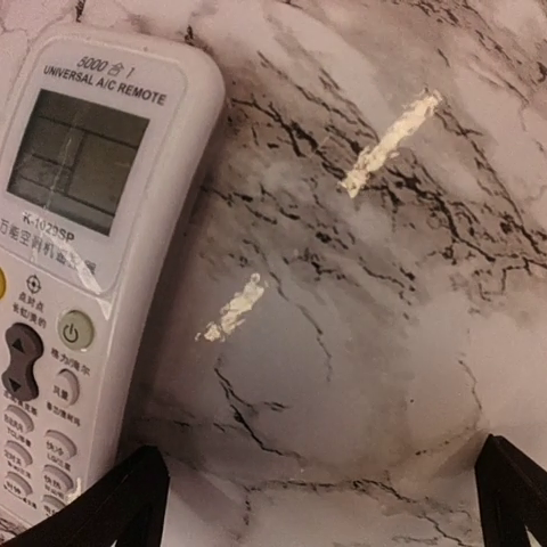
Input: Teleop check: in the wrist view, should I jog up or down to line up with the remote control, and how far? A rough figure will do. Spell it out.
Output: up by nine centimetres
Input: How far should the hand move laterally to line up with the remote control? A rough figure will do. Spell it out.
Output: left by four centimetres
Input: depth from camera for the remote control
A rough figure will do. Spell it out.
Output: six centimetres
